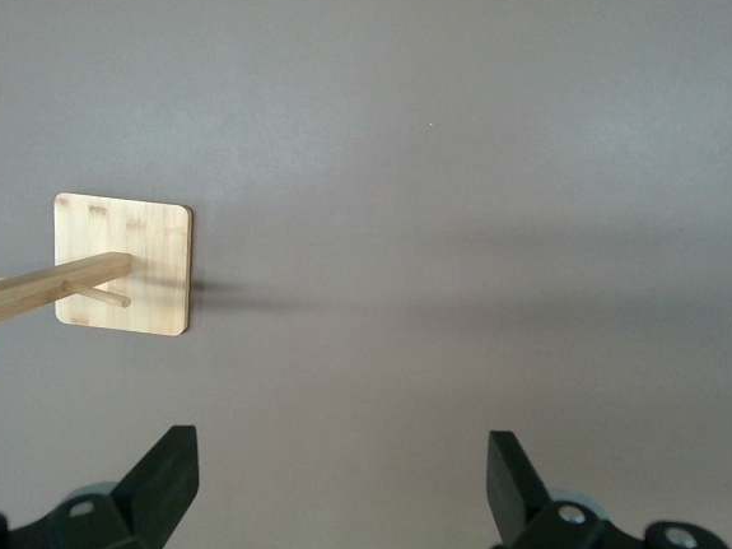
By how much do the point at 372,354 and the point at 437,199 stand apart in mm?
206

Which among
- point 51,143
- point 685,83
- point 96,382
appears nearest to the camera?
point 685,83

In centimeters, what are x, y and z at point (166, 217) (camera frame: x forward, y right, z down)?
(58.4, -23.5, -6.8)

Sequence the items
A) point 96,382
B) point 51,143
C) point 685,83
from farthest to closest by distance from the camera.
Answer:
point 96,382 → point 51,143 → point 685,83

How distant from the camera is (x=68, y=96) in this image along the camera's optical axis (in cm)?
57.3

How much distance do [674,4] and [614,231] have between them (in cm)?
25.5

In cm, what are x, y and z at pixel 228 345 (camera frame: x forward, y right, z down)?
(62.1, -17.2, 8.9)

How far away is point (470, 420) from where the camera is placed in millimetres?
627

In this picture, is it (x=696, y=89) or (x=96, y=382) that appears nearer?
(x=696, y=89)

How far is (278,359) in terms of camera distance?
62.2cm

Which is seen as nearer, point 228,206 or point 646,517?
point 228,206

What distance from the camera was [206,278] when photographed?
1.990ft

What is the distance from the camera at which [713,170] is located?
56.3cm

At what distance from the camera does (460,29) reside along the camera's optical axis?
1.790ft

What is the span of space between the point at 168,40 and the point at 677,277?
0.66 meters

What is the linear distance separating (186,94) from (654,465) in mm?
742

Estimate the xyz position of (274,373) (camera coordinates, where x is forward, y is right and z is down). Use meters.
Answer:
(0.626, -0.115, 0.125)

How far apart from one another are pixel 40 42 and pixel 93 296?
0.32 m

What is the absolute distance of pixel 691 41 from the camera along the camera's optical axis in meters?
0.54

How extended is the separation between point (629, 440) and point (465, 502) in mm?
227

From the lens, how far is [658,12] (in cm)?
53.5

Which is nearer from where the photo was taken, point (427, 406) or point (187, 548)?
point (427, 406)

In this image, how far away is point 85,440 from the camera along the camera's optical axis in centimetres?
65.1
